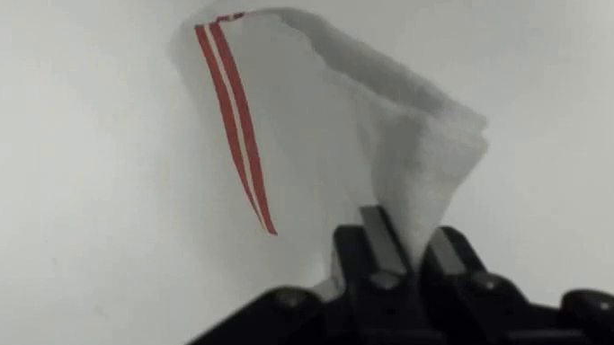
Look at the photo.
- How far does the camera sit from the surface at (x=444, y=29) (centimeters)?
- 43.6 cm.
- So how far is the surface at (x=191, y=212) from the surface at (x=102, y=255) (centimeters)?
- Roughly 6.9 cm in a straight line.
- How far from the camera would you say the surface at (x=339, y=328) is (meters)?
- Somewhere near 0.122 m.
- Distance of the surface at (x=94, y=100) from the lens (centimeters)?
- Maybe 42.6 cm.
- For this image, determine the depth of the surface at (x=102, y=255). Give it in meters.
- It's 0.452 m away.
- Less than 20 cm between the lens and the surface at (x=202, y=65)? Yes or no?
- no
